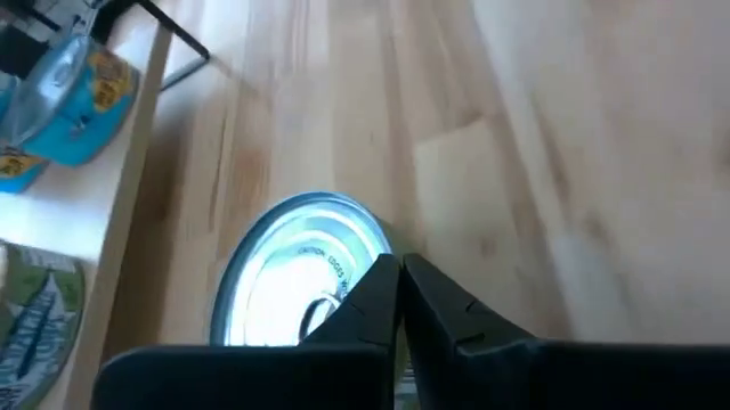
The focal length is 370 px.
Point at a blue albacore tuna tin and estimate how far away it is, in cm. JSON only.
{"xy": [72, 101], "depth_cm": 21.3}
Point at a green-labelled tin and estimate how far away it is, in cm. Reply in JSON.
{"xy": [41, 303], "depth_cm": 16.6}
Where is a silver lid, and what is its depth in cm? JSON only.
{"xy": [313, 245], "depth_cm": 13.4}
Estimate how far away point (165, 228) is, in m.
0.247
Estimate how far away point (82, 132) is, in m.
0.222
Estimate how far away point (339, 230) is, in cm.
12.9
